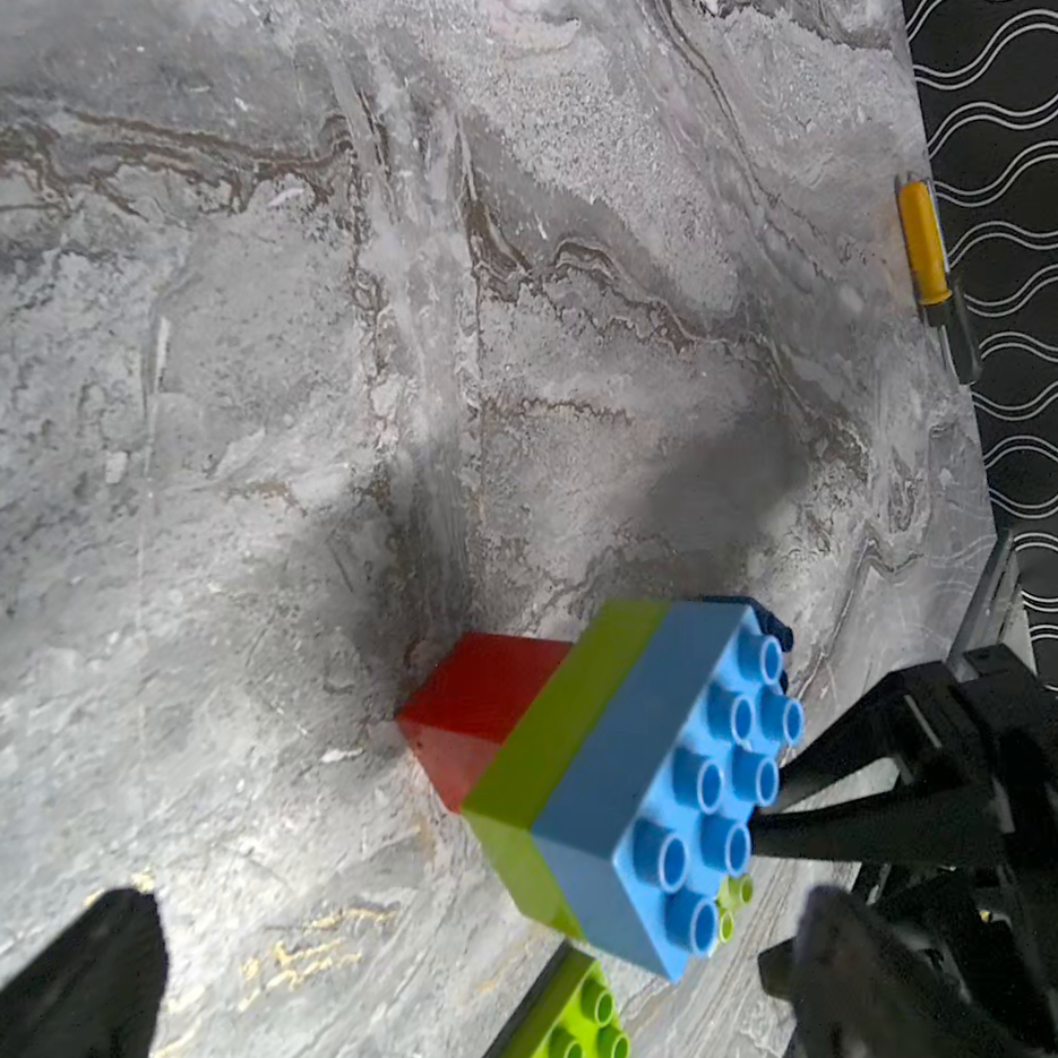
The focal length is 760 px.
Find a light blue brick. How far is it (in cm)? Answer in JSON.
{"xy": [645, 840], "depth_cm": 13.3}
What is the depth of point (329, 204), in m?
0.187
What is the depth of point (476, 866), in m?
0.209
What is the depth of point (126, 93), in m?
0.153
